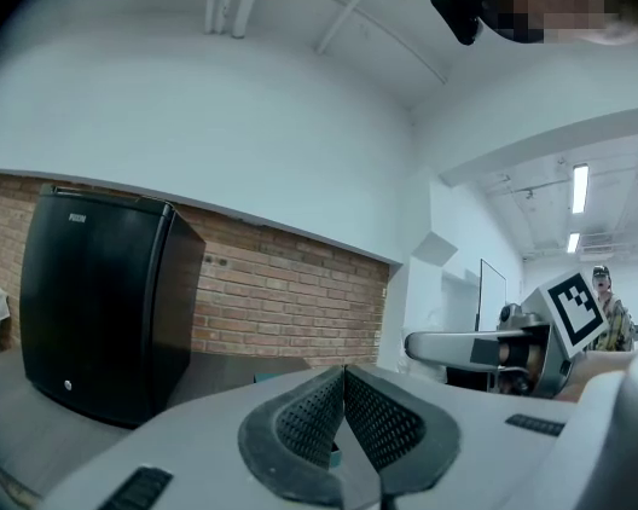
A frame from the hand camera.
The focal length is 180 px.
how about the point at [204, 213], is it farther than 40 cm from the camera
Answer yes or no.
Answer: Yes.
By how much does the camera's distance to the point at [485, 250] exceed its distance to the point at [178, 272]?
Answer: It's 154.5 cm deeper.
Of the point at [494, 366] and the point at [248, 224], which has the smaller depth?
Answer: The point at [494, 366] is closer to the camera.
How far from the point at [248, 224] is the point at [204, 213]?
Answer: Just about 22.6 cm.
Estimate how far from the lens the point at [404, 289] is.
Answer: It's roughly 112.2 cm from the lens.
how far away is the point at [371, 180] from the camera in this shot
Answer: Roughly 117.3 cm from the viewpoint.
How far is it from the point at [178, 272] over to the point at [404, 289]?
Answer: Around 118.2 cm, point to point.
